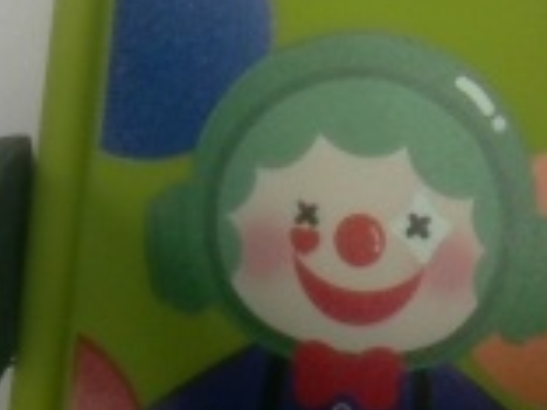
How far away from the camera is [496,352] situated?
91 mm

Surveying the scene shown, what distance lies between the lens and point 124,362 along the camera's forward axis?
9.3 cm

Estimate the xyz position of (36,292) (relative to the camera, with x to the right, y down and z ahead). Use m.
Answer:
(-0.025, 0.009, 0.082)

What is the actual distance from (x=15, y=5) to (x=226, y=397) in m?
0.06

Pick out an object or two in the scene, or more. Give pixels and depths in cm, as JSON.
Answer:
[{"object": "lime-green phone case", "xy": [373, 138], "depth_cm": 9.0}]

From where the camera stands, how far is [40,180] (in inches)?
3.25

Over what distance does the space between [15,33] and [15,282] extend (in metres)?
0.04

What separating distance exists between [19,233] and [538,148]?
0.06 metres

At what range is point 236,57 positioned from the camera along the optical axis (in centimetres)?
9.1

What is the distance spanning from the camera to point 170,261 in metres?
0.09

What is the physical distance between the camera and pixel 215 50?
0.09m

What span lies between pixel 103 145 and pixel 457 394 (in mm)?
51

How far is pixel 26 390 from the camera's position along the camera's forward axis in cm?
8.6

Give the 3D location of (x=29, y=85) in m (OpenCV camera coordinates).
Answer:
(-0.033, -0.016, 0.103)

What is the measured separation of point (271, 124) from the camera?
0.09 metres
